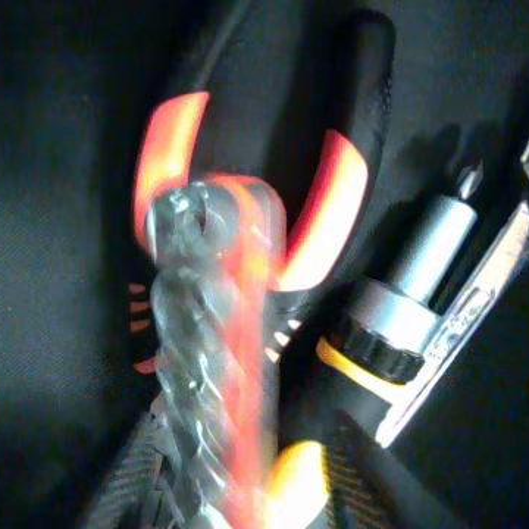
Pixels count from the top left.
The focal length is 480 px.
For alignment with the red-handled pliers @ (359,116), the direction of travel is right.
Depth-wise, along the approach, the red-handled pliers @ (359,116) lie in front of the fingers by 4 centimeters.
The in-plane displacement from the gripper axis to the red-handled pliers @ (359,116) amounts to 3 centimeters right and 6 centimeters up.
